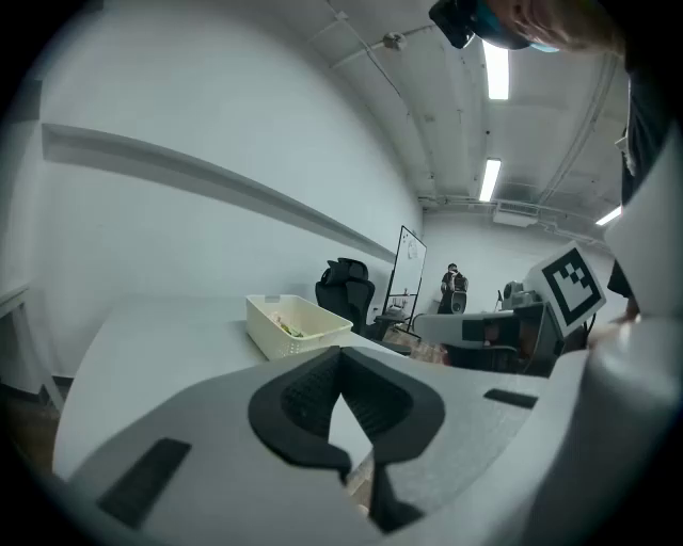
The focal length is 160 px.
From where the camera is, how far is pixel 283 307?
0.703 m

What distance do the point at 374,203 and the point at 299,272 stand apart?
4.345ft

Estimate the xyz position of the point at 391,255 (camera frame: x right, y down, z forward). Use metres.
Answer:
(0.908, -0.298, 2.887)

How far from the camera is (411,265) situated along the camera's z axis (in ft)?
7.555

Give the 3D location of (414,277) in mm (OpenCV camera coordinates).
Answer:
(1192, 103, 2507)

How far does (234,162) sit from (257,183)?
0.198 metres

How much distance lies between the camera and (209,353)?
0.369 metres

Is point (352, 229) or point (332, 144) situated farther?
point (352, 229)

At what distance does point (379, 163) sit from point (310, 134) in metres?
1.250

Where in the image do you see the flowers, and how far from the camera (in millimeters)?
(290, 327), 585 millimeters

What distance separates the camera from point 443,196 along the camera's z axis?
3.178 m

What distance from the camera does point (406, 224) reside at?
10.023ft

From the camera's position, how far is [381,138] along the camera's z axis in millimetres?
1912

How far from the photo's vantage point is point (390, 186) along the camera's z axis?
7.524 ft

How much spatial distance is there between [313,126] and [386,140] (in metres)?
1.588

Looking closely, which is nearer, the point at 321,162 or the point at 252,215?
the point at 252,215

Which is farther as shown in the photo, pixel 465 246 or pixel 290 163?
pixel 465 246

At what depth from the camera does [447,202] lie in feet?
10.635
